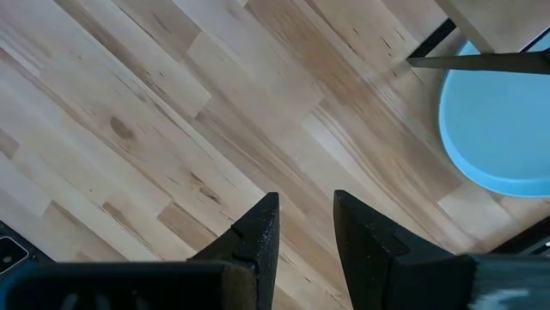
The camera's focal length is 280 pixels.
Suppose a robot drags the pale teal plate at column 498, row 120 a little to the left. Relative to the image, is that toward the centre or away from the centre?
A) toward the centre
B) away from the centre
A
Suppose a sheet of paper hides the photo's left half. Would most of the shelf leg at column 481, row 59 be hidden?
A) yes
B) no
B
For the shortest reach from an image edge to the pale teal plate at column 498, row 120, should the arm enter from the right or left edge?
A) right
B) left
A
